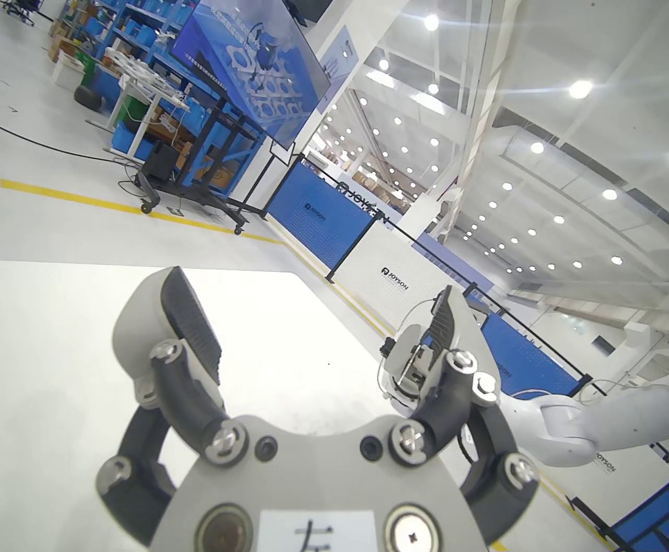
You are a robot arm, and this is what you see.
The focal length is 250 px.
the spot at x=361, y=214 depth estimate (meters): 3.35
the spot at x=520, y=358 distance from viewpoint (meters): 2.73
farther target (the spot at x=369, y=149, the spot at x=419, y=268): spot at x=369, y=149
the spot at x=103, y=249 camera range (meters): 1.31
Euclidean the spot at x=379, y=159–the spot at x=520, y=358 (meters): 5.87
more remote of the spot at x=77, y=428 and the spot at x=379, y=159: spot at x=379, y=159
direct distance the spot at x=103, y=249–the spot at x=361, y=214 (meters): 2.75
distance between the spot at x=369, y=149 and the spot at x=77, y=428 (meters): 7.58
